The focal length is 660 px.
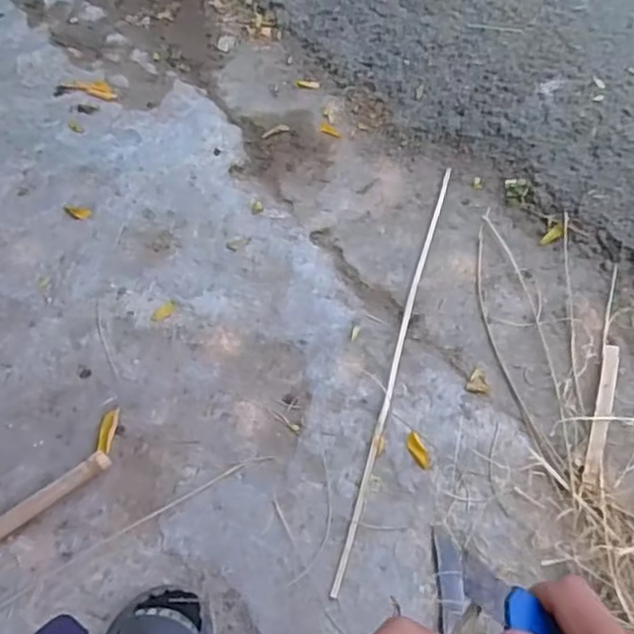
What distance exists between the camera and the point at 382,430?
1050 mm

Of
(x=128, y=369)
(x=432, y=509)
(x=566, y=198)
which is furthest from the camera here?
(x=566, y=198)

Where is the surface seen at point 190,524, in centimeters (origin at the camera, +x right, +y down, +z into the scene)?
(-18.1, 29.8, 94.7)

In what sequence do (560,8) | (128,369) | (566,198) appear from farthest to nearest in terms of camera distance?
(560,8) → (566,198) → (128,369)

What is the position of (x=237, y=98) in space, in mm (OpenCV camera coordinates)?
(-187, -514, 1551)

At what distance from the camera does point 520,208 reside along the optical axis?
1.31 meters

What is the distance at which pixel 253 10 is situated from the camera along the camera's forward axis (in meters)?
1.71

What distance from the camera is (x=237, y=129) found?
1500 millimetres

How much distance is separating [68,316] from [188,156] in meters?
0.47

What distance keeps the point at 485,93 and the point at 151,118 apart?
742 mm

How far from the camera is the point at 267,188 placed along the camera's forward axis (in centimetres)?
137.6

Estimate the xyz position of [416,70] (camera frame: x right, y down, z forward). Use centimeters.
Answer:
(22.6, -56.3, 150.9)

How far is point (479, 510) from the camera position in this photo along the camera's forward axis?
983mm

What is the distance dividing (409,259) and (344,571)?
1.944ft

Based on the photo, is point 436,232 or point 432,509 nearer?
point 432,509

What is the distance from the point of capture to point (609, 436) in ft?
3.46

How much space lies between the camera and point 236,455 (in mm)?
1019

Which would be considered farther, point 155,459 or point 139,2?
point 139,2

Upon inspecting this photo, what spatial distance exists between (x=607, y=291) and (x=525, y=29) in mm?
732

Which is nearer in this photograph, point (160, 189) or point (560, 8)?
point (160, 189)

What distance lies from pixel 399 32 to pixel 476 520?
3.780 feet

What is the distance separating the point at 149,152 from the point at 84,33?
53.0 cm

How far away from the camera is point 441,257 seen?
1.27 m
